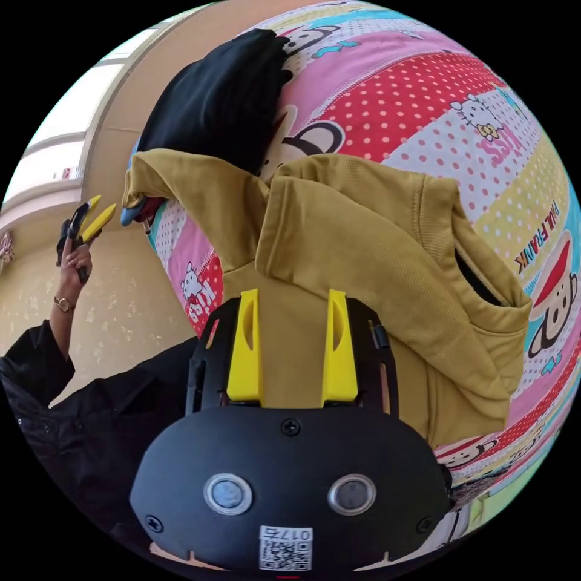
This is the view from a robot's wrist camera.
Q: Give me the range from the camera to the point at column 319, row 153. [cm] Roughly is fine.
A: approx. 13 centimeters
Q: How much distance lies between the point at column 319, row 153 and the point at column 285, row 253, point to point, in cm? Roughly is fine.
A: approx. 11 centimeters
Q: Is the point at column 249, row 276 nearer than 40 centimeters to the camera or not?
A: yep
